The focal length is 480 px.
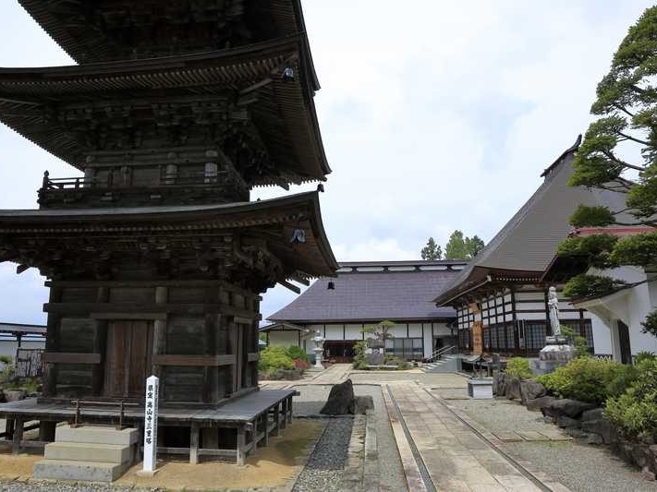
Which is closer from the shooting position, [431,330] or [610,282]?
[610,282]

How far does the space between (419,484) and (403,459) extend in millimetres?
1469

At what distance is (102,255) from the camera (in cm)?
856

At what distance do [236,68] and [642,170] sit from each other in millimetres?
7391

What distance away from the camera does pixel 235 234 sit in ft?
26.0

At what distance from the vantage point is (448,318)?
124 feet

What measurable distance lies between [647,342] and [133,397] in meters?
12.9

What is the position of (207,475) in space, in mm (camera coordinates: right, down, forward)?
(-1825, 3468, 7228)

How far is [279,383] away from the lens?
2467 centimetres

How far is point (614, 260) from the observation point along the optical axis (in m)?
8.43

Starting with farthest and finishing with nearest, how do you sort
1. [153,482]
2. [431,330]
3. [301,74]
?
[431,330]
[301,74]
[153,482]

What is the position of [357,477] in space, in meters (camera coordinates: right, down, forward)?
(0.43, 3.52, 7.27)

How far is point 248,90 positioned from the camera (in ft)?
28.3

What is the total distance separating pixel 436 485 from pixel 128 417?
5007 mm

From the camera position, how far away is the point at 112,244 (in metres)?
8.41

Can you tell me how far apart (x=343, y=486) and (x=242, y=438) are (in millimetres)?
1866

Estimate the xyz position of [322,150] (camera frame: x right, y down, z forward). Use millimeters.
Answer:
(-156, -2273, 11453)

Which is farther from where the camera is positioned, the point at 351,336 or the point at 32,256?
the point at 351,336

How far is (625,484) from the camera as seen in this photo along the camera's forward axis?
274 inches

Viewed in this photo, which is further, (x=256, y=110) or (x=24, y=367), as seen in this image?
(x=24, y=367)

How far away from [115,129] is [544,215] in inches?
905

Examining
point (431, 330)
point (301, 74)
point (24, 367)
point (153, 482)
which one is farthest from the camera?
point (431, 330)

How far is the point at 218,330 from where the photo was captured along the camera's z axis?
8470 millimetres
